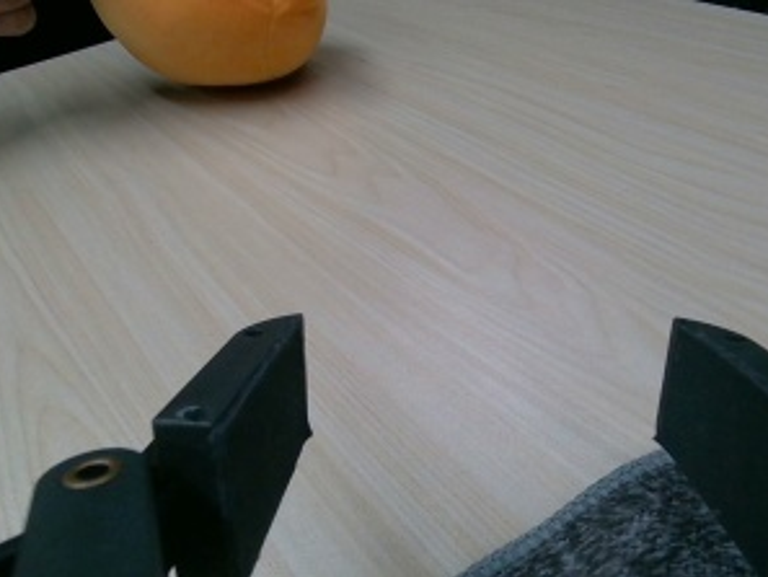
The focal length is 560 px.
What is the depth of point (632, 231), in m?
0.254
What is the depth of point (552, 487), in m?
0.170
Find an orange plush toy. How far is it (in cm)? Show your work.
Position in the image: (205, 42)
Edges: (122, 42), (316, 42)
Size in pixels = 316 - 122 = 194 px
Real size ≈ 12.2 cm
Depth = focal length · real size / size in pixels = 560 · 12.2 / 194 = 35.2 cm
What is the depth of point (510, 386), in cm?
19.8
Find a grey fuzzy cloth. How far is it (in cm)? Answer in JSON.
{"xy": [632, 557], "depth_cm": 13.1}
